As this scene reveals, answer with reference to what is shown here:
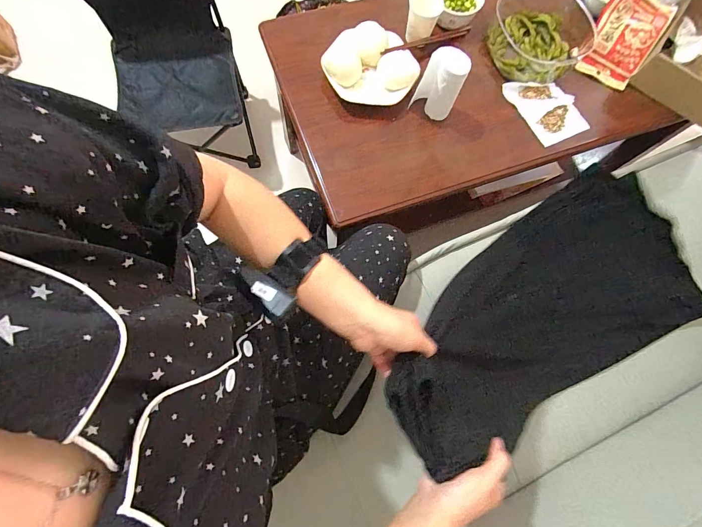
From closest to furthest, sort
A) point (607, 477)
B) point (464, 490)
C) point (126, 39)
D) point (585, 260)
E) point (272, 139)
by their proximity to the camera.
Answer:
point (464, 490)
point (607, 477)
point (585, 260)
point (126, 39)
point (272, 139)

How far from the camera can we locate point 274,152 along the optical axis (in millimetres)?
1235

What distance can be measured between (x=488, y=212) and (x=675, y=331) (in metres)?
0.52

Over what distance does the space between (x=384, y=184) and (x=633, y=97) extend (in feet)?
2.04

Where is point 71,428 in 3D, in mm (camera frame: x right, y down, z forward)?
(-113, 67, 138)

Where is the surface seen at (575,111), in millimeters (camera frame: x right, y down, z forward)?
(487, -330, 741)

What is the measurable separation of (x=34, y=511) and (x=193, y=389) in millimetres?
89

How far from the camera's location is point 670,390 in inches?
26.55

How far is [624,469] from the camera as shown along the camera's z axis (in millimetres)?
568

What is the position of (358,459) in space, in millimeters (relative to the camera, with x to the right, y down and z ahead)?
(13, 360, 628)

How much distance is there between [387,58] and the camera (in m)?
0.71

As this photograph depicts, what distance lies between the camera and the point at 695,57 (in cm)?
78.7

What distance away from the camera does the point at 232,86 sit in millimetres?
929

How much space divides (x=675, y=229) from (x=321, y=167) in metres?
0.71

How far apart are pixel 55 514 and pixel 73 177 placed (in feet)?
0.52

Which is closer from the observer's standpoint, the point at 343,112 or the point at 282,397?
the point at 282,397

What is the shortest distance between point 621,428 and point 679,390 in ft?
0.49

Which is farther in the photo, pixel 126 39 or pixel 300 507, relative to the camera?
pixel 126 39

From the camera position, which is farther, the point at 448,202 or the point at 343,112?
the point at 448,202

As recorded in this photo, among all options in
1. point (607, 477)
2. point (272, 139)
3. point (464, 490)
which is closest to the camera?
point (464, 490)

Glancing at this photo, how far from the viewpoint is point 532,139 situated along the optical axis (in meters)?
0.73

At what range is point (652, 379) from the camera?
67.1 cm

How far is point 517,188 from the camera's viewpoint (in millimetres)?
1031
